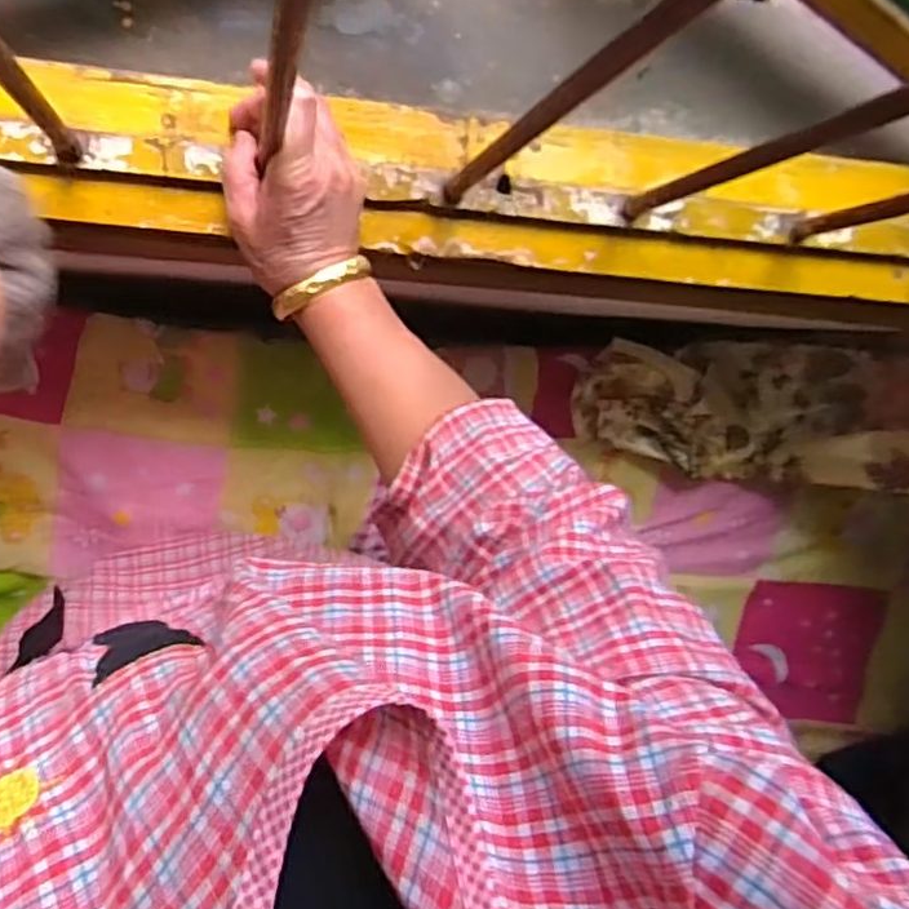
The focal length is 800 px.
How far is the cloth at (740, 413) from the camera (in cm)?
79.2
